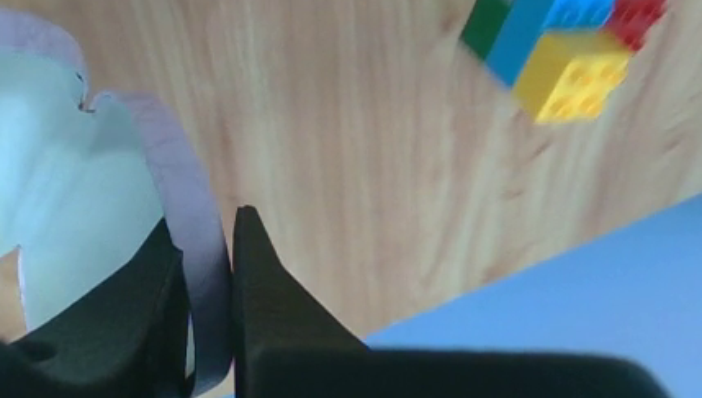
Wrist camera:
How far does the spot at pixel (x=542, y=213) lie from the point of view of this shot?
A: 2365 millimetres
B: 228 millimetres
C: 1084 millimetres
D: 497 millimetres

D

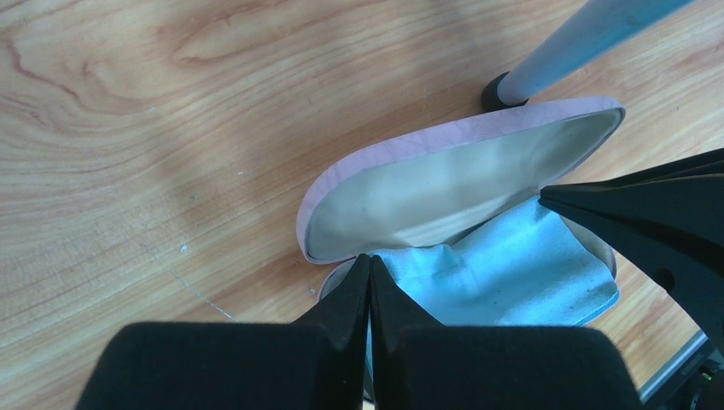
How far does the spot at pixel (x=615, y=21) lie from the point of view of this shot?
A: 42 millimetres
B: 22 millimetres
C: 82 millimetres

C

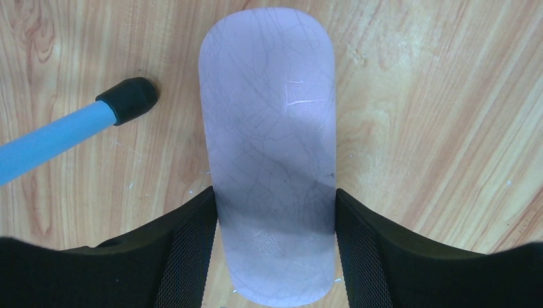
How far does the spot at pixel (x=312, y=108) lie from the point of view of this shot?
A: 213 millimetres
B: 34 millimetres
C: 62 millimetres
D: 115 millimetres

D

